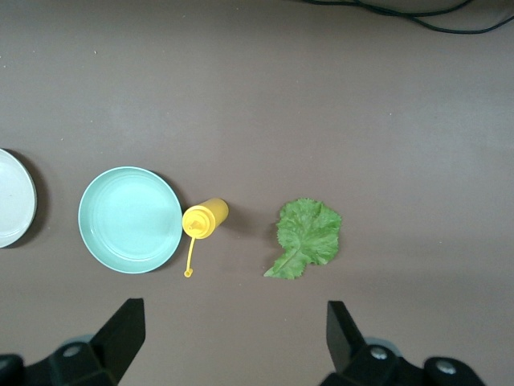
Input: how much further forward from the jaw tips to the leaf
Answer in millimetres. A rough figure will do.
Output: ~388 millimeters.
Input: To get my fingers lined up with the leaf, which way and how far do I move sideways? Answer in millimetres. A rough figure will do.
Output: Right 105 millimeters.
